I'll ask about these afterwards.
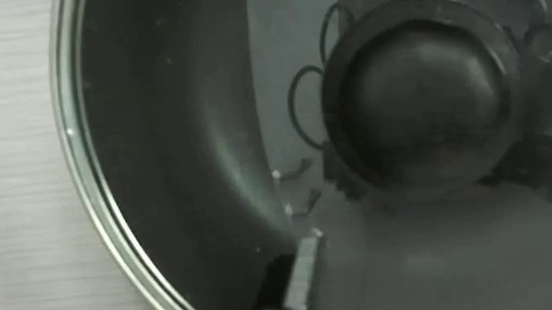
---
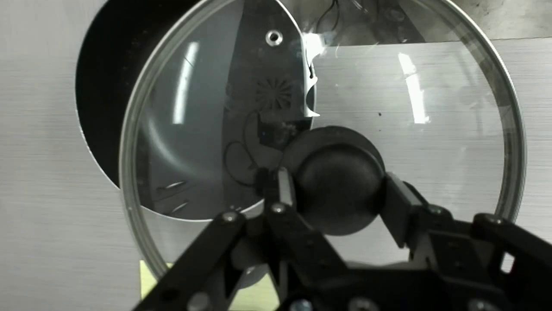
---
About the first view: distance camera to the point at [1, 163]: 379 mm
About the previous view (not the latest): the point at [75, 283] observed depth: 384 mm
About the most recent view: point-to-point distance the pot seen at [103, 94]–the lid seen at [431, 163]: 402 mm
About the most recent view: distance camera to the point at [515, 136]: 204 mm
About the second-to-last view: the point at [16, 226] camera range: 385 mm
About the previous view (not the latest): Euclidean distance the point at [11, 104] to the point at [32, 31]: 42 mm
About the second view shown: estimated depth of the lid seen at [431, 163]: 392 mm
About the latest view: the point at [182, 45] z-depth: 207 mm
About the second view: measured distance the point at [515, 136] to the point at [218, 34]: 202 mm
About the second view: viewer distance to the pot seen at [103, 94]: 368 mm
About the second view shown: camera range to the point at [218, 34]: 206 mm
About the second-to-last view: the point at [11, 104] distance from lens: 370 mm
